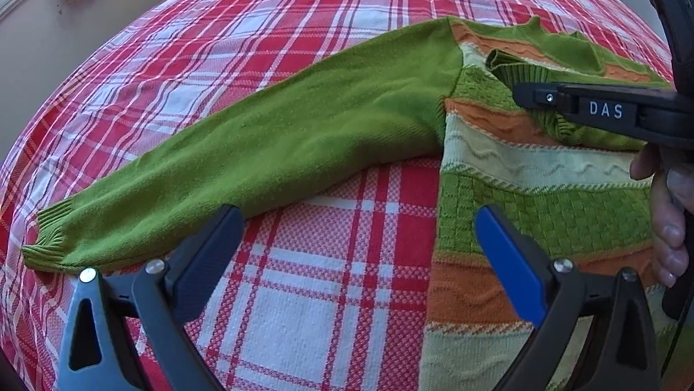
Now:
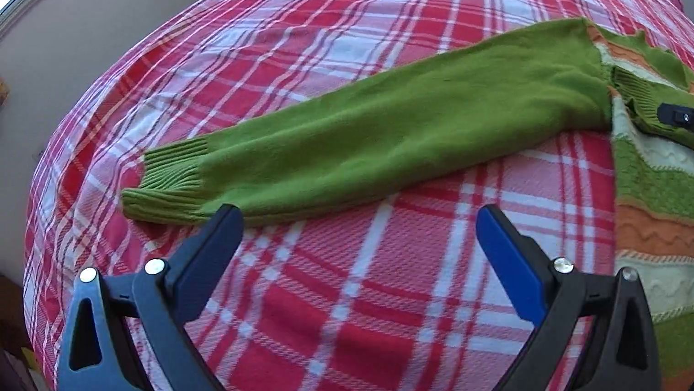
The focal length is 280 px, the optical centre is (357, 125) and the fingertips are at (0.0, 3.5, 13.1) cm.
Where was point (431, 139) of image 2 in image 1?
[208, 194]
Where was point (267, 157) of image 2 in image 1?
[95, 218]
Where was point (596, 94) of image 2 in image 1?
[425, 113]
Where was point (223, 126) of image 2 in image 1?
[83, 187]
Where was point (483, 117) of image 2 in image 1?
[266, 164]
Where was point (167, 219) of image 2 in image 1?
[49, 268]
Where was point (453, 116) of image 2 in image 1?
[237, 166]
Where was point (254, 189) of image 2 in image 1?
[90, 244]
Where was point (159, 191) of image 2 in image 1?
[42, 246]
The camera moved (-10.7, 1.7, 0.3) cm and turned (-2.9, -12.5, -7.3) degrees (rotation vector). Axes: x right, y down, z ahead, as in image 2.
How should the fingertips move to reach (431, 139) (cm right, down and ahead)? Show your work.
In image 1: (208, 194)
Lens distortion: too large to triangulate
Estimated depth ≈ 16.1 cm
Right of the camera = (x − centre x) × depth / focal length = (431 − 357) × 16.1 / 280 = 4.3 cm
Down from the camera = (y − centre y) × depth / focal length = (139 − 125) × 16.1 / 280 = 0.8 cm
From the fingertips = (right, down, depth) − fingertips = (4.3, 0.8, 16.1) − (0.0, 3.5, 13.1) = (4.3, -2.7, 3.0) cm
Between the fingers? no
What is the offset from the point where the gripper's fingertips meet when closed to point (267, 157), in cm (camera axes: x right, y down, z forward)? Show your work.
In image 1: (95, 218)
Lens distortion: too large to triangulate
Estimated depth ≈ 16.6 cm
Right of the camera ≈ -5.6 cm
Down from the camera ≈ 2.0 cm
From the fingertips = (right, down, depth) − fingertips = (-5.6, 2.0, 16.6) − (0.0, 3.5, 13.1) = (-5.6, -1.5, 3.5) cm
Between the fingers? no
